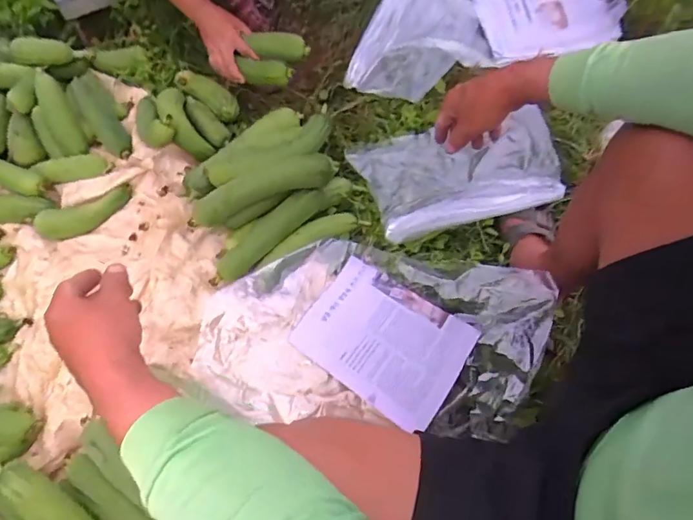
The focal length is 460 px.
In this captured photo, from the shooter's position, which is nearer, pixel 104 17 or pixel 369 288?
pixel 369 288

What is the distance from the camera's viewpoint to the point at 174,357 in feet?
2.701

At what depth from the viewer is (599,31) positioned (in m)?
1.063

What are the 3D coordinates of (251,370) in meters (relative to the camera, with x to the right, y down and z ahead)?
(-0.163, 0.189, 0.792)

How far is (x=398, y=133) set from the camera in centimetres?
98.1

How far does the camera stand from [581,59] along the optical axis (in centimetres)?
47.6

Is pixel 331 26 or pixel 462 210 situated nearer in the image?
pixel 462 210

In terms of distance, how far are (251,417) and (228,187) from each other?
393 millimetres

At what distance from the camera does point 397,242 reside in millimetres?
840

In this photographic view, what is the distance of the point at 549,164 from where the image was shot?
879 mm

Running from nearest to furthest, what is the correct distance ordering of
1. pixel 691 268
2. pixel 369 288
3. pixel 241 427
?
pixel 241 427 < pixel 691 268 < pixel 369 288

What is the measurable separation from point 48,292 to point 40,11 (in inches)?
25.35

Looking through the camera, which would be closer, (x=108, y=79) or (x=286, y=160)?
(x=286, y=160)

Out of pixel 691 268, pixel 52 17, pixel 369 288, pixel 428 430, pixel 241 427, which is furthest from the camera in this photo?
pixel 52 17

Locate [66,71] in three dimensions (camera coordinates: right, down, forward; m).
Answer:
(-0.620, -0.417, 1.024)

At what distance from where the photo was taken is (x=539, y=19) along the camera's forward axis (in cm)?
107.9

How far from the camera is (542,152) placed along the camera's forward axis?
2.934 ft

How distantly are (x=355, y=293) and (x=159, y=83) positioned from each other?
0.647 meters

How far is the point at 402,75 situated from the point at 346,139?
184 millimetres

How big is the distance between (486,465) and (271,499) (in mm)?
268

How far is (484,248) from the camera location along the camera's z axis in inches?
34.76

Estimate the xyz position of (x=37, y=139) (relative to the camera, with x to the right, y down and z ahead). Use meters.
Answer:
(-0.627, -0.244, 0.936)

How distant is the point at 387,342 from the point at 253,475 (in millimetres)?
492
